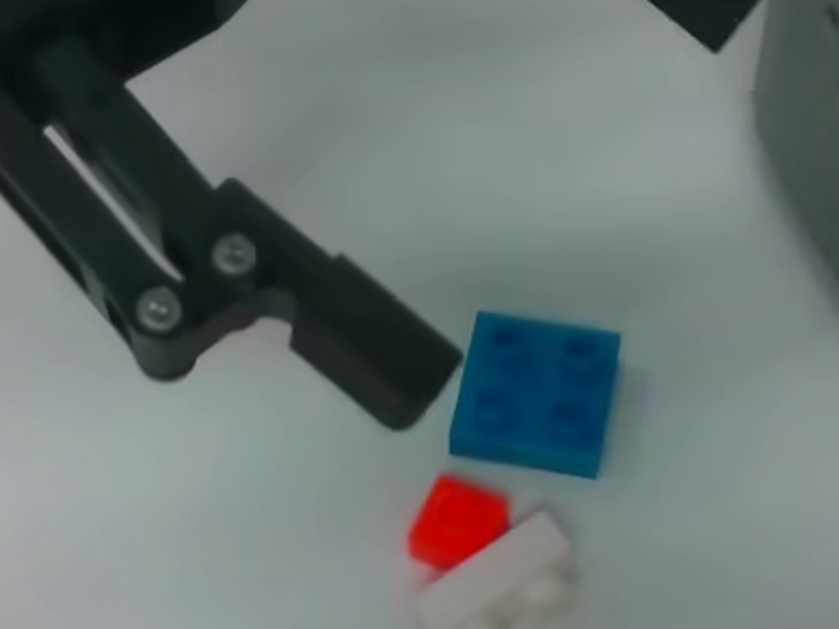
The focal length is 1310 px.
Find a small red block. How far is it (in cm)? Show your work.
Pixel: (457, 519)
Opposite edges: (439, 569), (480, 487)
Apparent size = sqrt((480 - 439)^2 + (569 - 487)^2) = 92 px
True size: about 1.8 cm
Distance from the camera = focal length * true size / apparent size = 1310 * 1.8 / 92 = 25.6 cm
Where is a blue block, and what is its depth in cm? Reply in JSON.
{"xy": [541, 392], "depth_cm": 26.9}
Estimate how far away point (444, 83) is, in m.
0.329
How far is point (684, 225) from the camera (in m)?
0.301
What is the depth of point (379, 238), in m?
0.304
